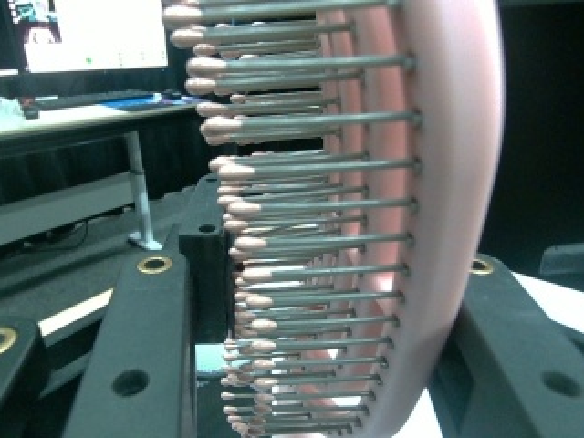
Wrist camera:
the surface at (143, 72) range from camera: 170 centimetres
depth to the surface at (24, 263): 175 centimetres
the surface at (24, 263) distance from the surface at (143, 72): 104 centimetres
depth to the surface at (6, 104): 104 centimetres
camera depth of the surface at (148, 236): 186 centimetres
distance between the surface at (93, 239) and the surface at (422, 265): 219 centimetres
